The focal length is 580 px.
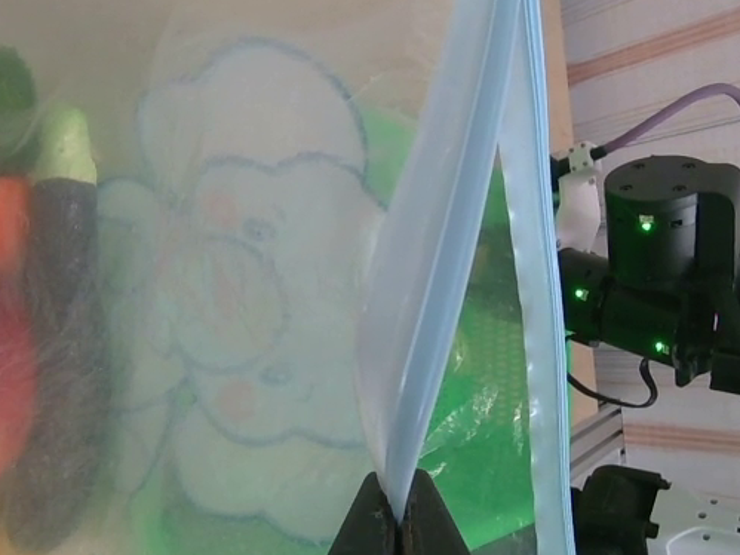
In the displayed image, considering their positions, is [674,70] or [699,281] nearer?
[699,281]

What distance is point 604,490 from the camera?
1.629ft

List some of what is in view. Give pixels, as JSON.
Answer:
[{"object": "zipper", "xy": [438, 244]}]

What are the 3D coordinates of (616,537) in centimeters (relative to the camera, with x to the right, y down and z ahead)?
(20.9, 22.1, 47.3)

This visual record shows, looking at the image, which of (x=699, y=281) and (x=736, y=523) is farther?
(x=736, y=523)

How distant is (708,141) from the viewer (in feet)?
2.375

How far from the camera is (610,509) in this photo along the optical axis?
0.485 metres

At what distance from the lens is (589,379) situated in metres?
0.756

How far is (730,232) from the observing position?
0.982ft

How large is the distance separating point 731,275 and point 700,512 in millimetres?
260

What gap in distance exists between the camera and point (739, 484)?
71.8 centimetres

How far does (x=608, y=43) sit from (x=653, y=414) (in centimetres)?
52.0

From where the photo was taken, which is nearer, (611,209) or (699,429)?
(611,209)

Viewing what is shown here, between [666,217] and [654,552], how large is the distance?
312 millimetres

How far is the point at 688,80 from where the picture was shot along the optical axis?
2.411ft

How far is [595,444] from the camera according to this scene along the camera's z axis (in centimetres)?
74.8

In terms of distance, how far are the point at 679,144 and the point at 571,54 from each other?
20.8 cm

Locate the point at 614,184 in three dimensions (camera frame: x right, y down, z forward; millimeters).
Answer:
(138, -52, 323)
